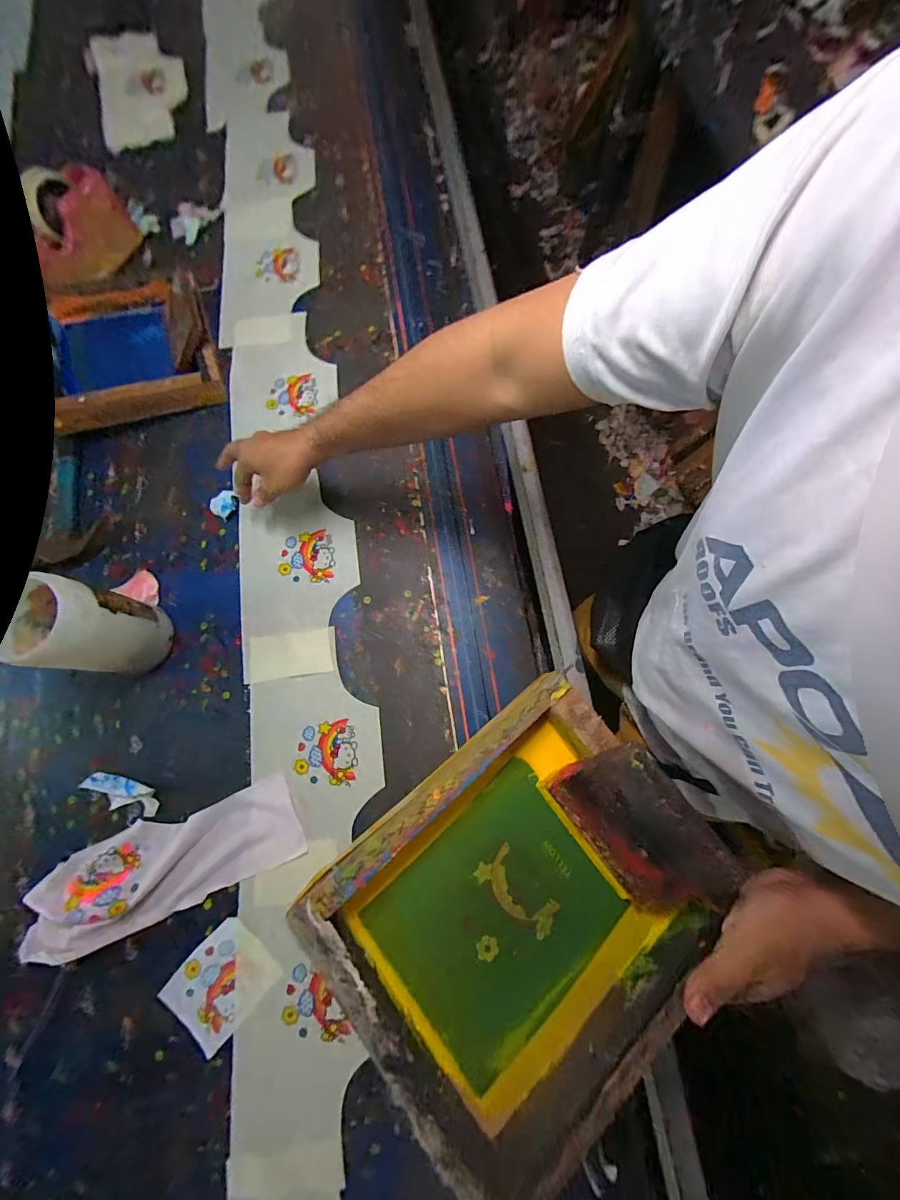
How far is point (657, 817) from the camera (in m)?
0.318
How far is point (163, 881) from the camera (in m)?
0.480
